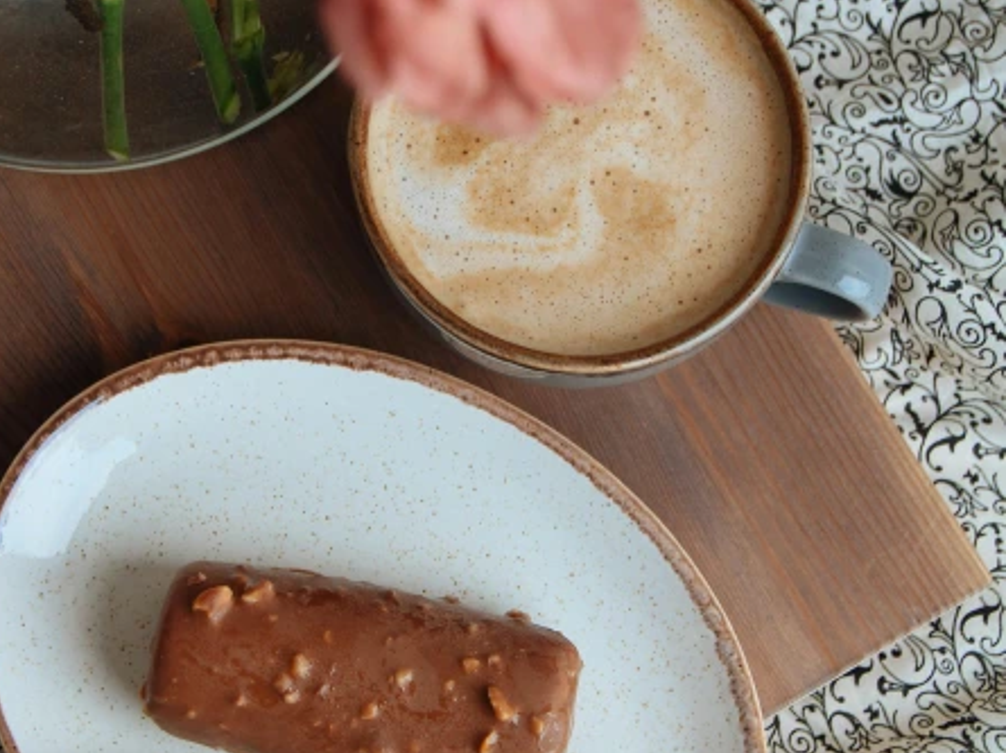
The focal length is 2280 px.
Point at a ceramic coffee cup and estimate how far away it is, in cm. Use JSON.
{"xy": [636, 204], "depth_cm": 50.9}
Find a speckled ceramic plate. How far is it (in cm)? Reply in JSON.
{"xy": [383, 525], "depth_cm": 52.0}
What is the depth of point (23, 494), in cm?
50.0
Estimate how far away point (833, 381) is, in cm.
55.1
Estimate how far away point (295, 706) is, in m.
0.485
